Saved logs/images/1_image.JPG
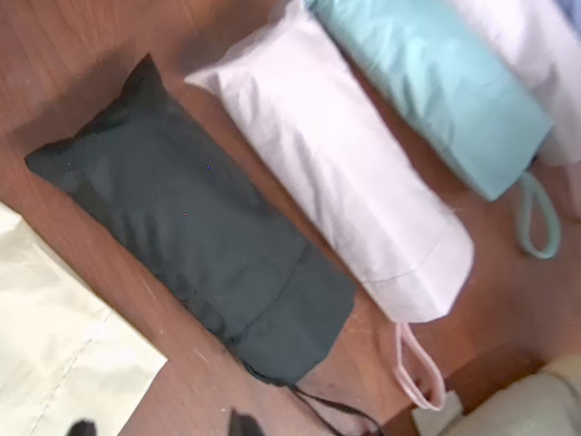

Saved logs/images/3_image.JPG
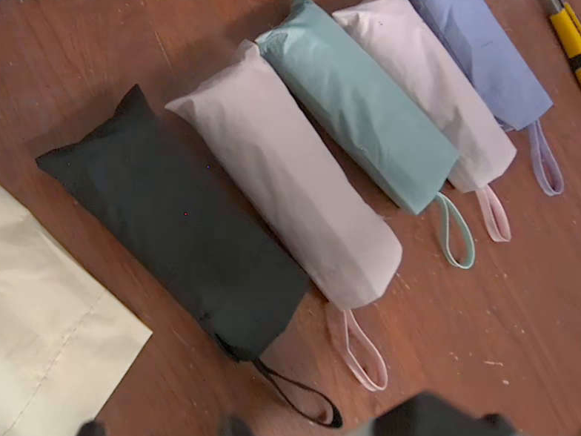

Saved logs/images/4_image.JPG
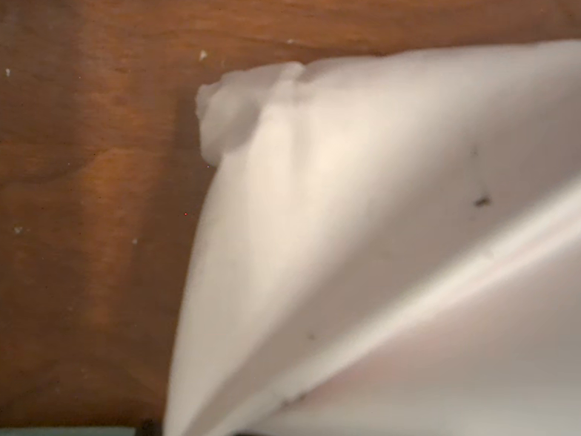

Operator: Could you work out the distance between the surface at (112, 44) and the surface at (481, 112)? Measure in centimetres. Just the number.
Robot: 8.4
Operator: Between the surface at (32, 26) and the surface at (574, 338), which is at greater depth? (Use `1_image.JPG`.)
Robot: surface at (574, 338)
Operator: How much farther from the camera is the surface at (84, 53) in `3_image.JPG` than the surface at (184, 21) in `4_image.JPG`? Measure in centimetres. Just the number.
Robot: 19.8
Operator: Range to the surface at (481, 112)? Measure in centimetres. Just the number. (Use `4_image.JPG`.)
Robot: 10.0
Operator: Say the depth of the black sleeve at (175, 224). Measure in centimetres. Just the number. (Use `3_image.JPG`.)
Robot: 29.0
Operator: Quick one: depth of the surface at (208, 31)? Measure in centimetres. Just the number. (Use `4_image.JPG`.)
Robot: 11.4
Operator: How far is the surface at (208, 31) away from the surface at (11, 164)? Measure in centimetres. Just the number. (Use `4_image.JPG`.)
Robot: 6.9
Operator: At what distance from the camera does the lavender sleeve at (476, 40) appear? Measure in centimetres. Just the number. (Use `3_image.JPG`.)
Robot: 49.0
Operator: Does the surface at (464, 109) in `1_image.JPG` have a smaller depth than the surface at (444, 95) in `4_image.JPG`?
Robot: no
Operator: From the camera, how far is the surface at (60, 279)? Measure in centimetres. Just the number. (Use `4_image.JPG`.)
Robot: 13.5
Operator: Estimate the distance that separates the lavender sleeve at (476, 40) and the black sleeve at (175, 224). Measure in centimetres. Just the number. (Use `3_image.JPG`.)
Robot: 34.3
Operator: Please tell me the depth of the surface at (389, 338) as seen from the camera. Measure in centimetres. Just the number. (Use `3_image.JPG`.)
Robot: 39.8
